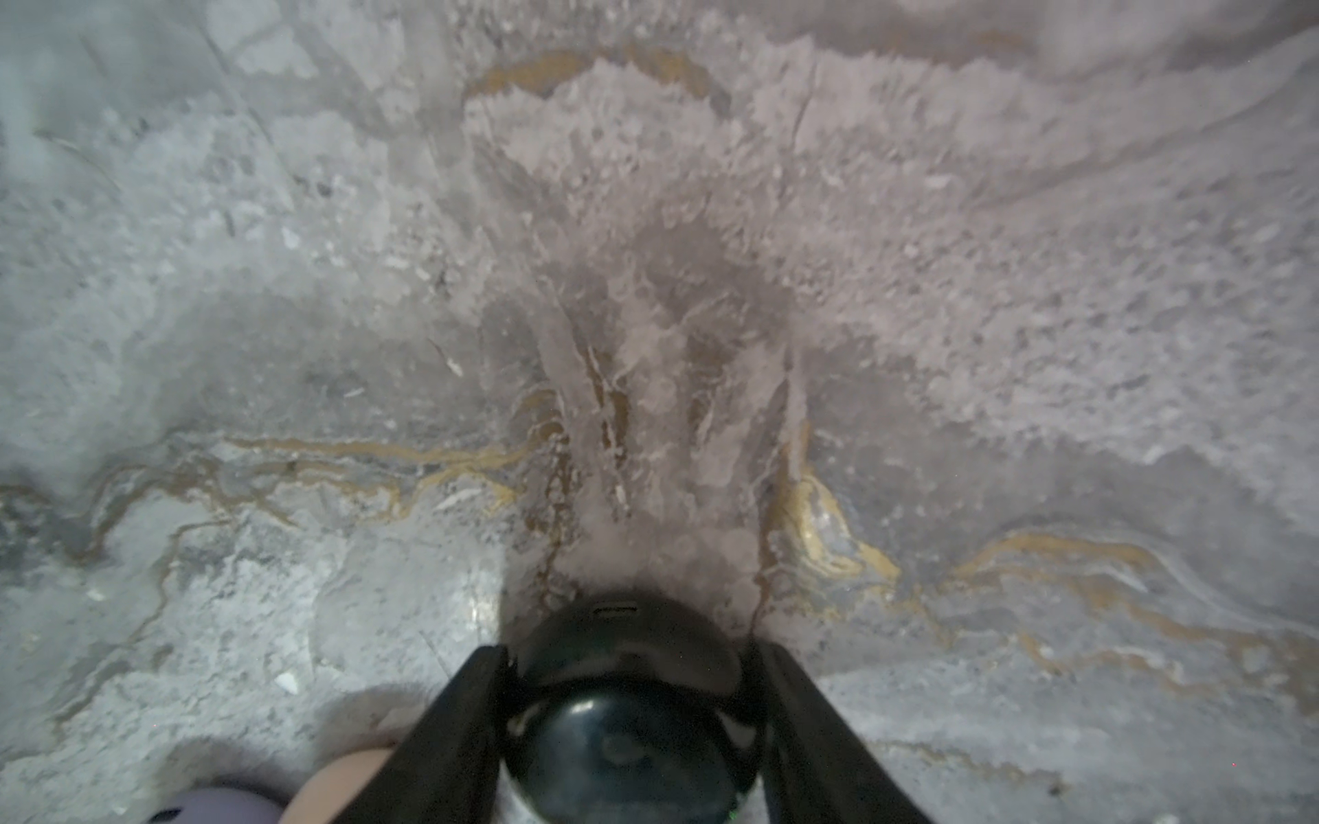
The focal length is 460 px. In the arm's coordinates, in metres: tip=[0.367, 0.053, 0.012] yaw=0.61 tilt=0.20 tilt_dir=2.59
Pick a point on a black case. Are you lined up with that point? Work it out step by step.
Black case: pixel (627, 728)
Going straight down, the gripper lands at: (636, 668)
Error right in the picture ~ 0.001 m
Error up in the picture ~ 0.007 m (as if seen from straight overhead; perspective puts the point's pixel below the landing spot)
Picture right, in the arm's axes = (cos(yaw), sin(yaw)) = (cos(0.61), sin(0.61)) = (0.820, 0.573)
Picture up, in the arm's axes = (-sin(yaw), cos(yaw)) = (-0.573, 0.820)
Move = error right * picture right + error up * picture up = 0.001 * (0.820, 0.573) + 0.007 * (-0.573, 0.820) = (-0.003, 0.006) m
Target = tip + move = (0.367, 0.053) + (-0.003, 0.006) = (0.364, 0.059) m
Length of the move = sqrt((-0.003)**2 + 0.006**2) = 0.007 m
Lined up (within 0.02 m)? 0.007 < 0.02, so yes
